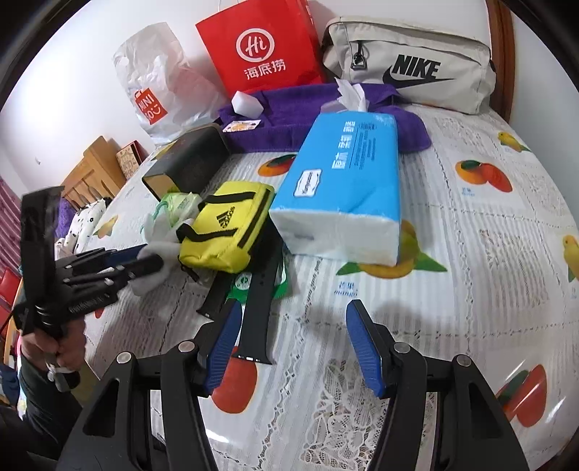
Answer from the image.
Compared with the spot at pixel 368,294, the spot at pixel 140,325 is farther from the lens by 1.3 inches.
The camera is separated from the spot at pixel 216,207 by 8.4 inches.
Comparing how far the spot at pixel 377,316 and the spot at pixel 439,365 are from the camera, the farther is the spot at pixel 377,316.
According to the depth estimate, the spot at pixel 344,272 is 6.6 inches from the camera.
